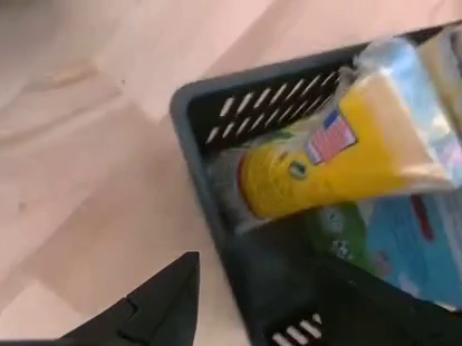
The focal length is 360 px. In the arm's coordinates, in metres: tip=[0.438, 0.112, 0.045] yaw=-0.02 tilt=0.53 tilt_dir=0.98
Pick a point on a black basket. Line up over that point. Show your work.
Black basket: at (230, 107)
Going straight down, the gripper lands at: (215, 254)
Gap right in the picture ≈ -0.007 m (measured parallel to the ground, though from here the point appears right of the landing spot)
Gap up in the picture ≈ 0.052 m
Picture right, in the arm's axes = (cos(yaw), sin(yaw)) = (cos(-0.02), sin(-0.02)) = (1.000, -0.020)
Picture up, in the arm's axes = (-sin(yaw), cos(yaw)) = (0.020, 1.000)
Move = gap right × picture right + gap up × picture up = -0.007 × (1.000, -0.020) + 0.052 × (0.020, 1.000) = (-0.006, 0.052) m
Target = tip + move = (0.438, 0.112) + (-0.006, 0.052) = (0.432, 0.164) m
Distance to move = √((-0.006)² + 0.052²) = 0.052 m
Lined up to begin with (within 0.02 m)? 0.052 ≥ 0.02, so no
